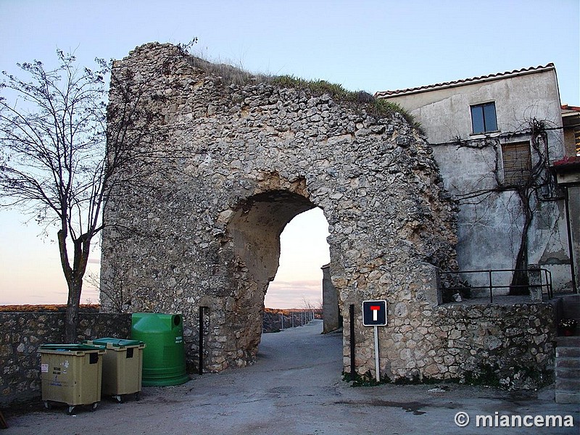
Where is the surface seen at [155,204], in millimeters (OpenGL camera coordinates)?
(-3096, 292, -12227)

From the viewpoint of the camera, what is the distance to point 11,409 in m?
7.76

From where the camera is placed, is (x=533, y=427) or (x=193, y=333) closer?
(x=533, y=427)

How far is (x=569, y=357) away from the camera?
318 inches

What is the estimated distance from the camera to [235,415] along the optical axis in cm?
758

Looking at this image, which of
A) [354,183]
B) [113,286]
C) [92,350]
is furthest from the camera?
[113,286]

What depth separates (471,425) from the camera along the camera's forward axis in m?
6.45

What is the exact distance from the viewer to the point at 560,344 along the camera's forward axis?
332 inches

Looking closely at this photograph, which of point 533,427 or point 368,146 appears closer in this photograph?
point 533,427

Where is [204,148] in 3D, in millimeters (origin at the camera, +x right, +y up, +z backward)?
(-1936, 1544, -11969)

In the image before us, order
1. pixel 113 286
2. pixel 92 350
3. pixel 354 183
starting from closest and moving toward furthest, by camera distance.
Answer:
pixel 92 350
pixel 354 183
pixel 113 286

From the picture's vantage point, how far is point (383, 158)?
10328 mm

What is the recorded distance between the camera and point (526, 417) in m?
6.67

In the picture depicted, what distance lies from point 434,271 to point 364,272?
131 cm

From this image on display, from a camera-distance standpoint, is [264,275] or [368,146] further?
[264,275]

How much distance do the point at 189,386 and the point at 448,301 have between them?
5165mm

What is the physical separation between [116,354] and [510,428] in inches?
224

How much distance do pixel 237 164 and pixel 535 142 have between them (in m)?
6.95

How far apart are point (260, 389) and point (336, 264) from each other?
107 inches

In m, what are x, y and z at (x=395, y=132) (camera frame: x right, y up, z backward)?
(2.07, 1.67, -10.42)

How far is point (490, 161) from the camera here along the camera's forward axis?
12.8m

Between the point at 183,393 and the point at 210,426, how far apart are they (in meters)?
2.58

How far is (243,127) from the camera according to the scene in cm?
1163
